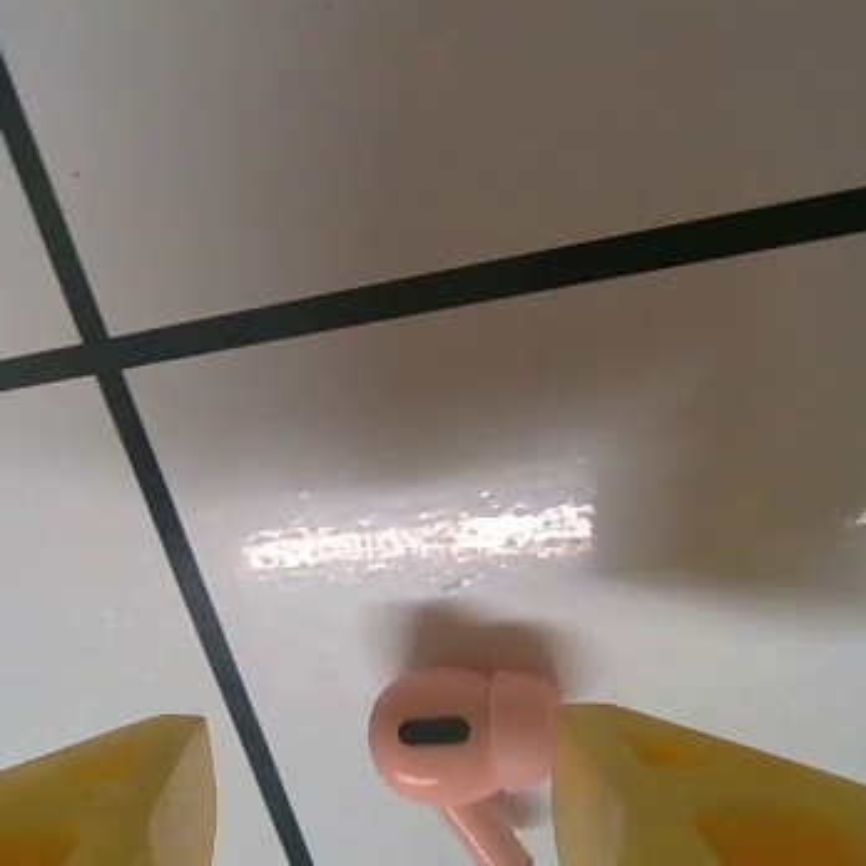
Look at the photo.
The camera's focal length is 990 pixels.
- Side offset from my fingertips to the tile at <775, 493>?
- Estimate: 4.0 cm to the right.
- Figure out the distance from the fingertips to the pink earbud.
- Around 1.8 cm to the pink earbud.
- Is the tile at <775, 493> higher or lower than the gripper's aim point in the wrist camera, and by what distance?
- Target offset 2.0 cm up.
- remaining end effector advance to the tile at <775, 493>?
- 1.6 cm forward.
